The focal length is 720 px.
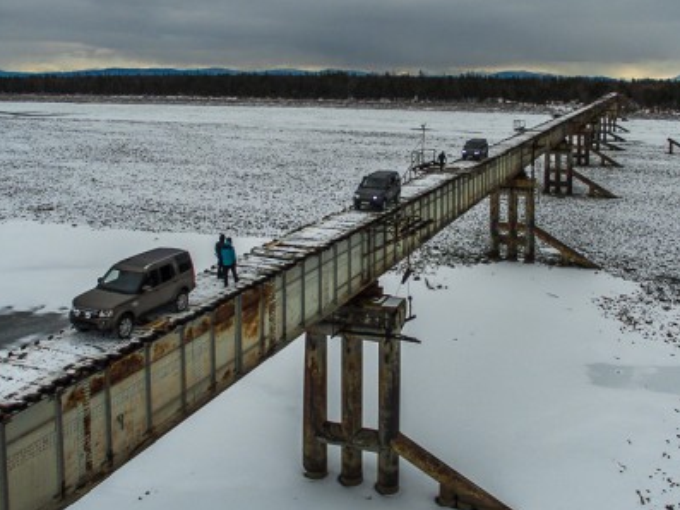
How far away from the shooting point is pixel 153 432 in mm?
12461

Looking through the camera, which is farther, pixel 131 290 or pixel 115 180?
pixel 115 180

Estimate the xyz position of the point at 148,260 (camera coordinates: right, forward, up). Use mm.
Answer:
(-3635, 14191, -111)

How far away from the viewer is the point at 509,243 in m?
39.2

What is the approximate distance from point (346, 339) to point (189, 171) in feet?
178

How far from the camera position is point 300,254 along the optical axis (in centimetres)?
1733

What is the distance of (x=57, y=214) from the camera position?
49.6 metres

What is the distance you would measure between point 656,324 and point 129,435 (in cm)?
2356

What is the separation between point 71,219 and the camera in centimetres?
4779

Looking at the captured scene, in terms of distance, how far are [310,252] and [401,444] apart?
5.39m

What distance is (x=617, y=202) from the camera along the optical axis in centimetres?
5594

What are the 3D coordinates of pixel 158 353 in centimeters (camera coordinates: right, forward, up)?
(-304, 1256, -166)

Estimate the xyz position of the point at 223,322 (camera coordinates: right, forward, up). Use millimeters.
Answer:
(-2201, 14072, -1287)

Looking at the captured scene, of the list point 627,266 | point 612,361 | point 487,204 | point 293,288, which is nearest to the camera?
point 293,288

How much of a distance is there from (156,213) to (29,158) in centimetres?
3817

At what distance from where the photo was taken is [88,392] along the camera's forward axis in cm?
1112

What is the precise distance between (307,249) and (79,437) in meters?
8.03

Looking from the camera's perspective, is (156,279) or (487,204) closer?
(156,279)

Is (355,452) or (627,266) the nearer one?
(355,452)

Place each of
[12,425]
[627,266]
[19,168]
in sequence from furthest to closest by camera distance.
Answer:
[19,168], [627,266], [12,425]

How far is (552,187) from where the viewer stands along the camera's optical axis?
6340 centimetres

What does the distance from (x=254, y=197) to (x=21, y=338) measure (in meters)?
29.6

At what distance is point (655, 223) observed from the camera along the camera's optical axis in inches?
1890
